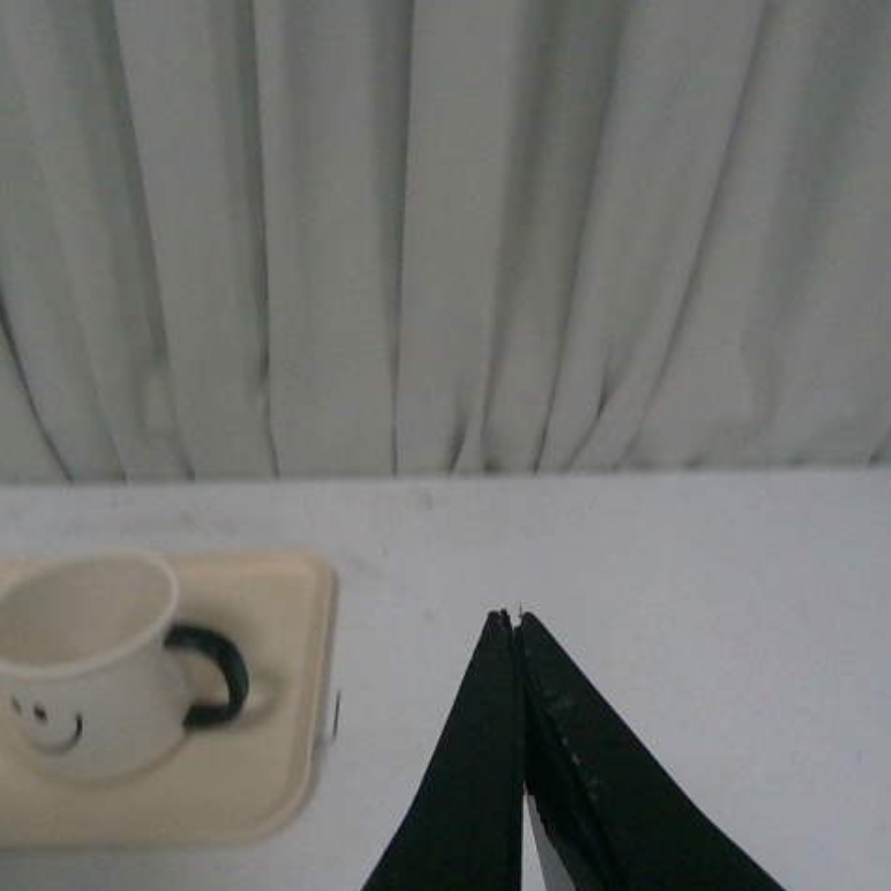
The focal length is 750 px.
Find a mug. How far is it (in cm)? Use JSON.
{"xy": [85, 676], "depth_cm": 33.9}
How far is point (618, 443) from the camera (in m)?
0.636
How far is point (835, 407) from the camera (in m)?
0.627
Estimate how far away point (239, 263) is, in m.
0.525
